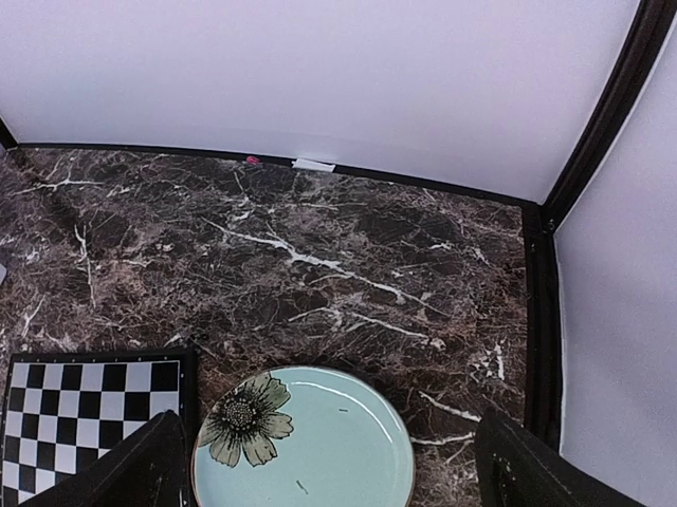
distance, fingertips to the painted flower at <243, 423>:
25.4 cm
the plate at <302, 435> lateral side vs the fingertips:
left
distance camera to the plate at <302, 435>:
30.5 cm
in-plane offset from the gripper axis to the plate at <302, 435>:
left: 2.6 cm; down: 19.5 cm
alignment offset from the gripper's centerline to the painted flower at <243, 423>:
left: 8.1 cm; down: 18.9 cm
